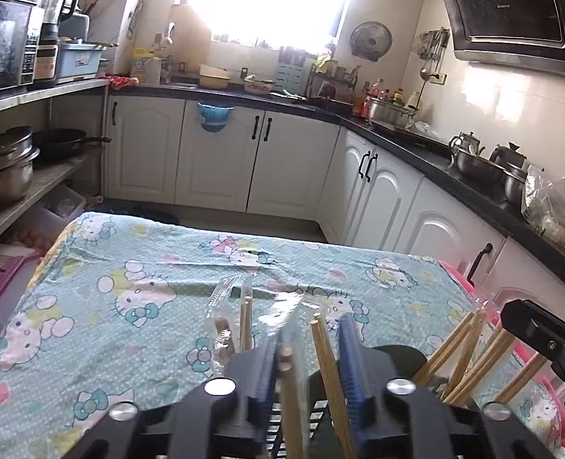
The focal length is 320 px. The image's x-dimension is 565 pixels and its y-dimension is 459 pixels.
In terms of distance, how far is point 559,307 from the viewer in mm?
413

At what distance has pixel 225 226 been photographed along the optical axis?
1.747 meters

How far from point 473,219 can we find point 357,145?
828 millimetres

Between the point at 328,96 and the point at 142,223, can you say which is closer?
the point at 142,223

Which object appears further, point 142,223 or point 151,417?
point 142,223

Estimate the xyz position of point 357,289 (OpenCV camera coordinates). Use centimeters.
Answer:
(12.2, 9.8, 50.4)

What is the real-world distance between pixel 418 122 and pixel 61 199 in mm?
1860

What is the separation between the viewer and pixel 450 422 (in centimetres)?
6.0

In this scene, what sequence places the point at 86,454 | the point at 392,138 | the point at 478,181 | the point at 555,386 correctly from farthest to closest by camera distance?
the point at 392,138, the point at 478,181, the point at 555,386, the point at 86,454

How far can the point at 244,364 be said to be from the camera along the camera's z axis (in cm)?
9.2

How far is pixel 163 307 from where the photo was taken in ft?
1.249

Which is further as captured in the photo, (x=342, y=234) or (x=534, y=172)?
(x=342, y=234)

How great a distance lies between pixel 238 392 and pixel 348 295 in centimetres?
42.7

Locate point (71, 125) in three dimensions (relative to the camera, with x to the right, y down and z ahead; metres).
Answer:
(-1.130, -0.571, 1.368)

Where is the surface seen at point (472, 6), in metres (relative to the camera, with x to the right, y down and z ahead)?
(0.887, -1.118, 1.054)

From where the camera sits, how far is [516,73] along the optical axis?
1048 millimetres

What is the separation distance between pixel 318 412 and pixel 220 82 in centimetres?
189.4

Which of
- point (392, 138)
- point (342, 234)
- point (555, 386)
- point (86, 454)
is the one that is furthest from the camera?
point (342, 234)

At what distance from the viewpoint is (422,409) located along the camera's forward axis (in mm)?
64

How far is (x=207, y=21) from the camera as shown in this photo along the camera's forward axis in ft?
5.822

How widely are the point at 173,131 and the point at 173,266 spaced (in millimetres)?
1261

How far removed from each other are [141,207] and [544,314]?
1.812m

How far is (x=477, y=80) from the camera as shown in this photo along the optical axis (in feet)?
4.313
